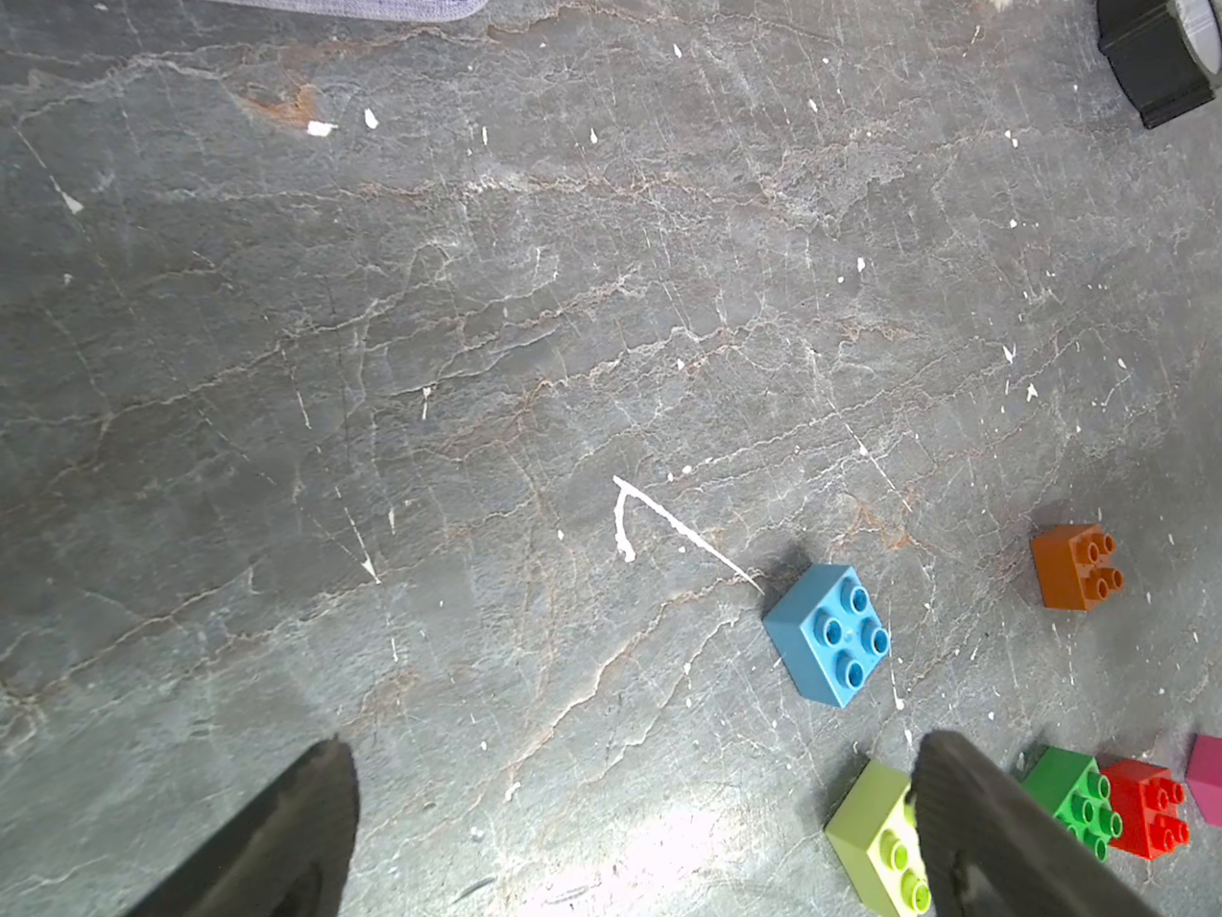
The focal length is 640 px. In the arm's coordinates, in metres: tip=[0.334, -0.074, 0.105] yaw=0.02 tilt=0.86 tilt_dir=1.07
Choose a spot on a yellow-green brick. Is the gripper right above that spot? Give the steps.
Yellow-green brick: pixel (873, 838)
Spot straight below the gripper: (468, 696)
Error right in the picture ≈ 0.134 m
Error up in the picture ≈ -0.051 m
Picture right, in the arm's axes = (cos(yaw), sin(yaw)) = (cos(0.02), sin(0.02)) = (1.000, 0.020)
Picture up, in the arm's axes = (-sin(yaw), cos(yaw)) = (-0.020, 1.000)
Move = error right × picture right + error up × picture up = 0.134 × (1.000, 0.020) + (-0.051) × (-0.020, 1.000) = (0.135, -0.048) m
Goal = tip + move = (0.334, -0.074) + (0.135, -0.048) = (0.469, -0.122) m
Length of the move = √(0.135² + (-0.048)²) = 0.143 m
Lined up (within 0.02 m)? 0.143 ≥ 0.02, so no
